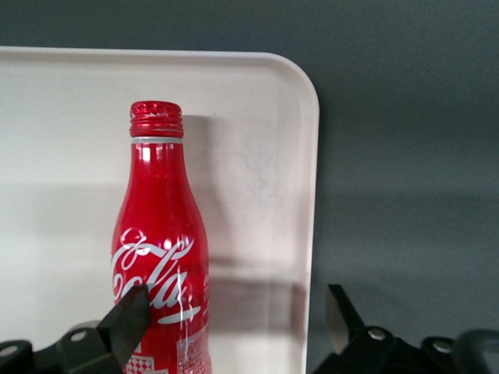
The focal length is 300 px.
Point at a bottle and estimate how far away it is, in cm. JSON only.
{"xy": [160, 234], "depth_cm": 14.5}
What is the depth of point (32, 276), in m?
0.20
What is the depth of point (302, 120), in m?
0.19
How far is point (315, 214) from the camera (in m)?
0.19
